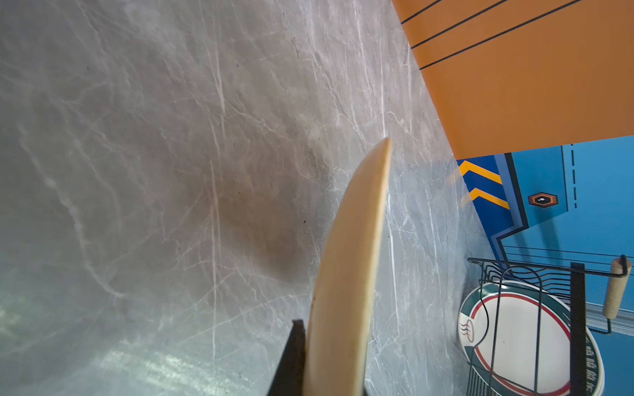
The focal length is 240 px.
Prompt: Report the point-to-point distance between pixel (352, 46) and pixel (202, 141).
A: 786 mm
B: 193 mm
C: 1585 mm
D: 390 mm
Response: B

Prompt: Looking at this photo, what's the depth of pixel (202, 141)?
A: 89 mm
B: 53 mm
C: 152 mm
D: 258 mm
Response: C

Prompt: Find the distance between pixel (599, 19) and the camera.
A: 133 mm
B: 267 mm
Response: B

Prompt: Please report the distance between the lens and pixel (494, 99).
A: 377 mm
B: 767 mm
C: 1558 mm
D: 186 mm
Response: A

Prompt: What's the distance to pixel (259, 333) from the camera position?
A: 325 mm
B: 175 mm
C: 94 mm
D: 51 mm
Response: B

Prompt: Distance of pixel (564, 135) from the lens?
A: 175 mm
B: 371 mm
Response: B

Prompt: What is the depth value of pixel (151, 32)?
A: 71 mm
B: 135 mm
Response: B

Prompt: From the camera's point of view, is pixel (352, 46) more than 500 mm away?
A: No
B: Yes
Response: A

